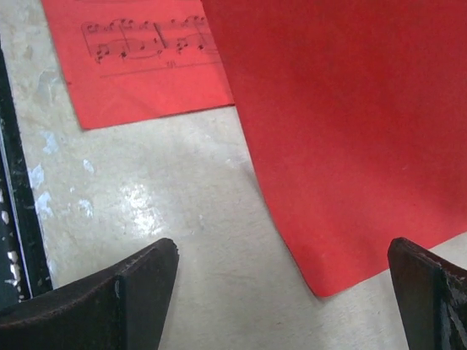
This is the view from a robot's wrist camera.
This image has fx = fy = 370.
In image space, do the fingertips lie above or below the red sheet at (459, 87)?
below
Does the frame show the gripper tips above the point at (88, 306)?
yes
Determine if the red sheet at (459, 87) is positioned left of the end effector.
no
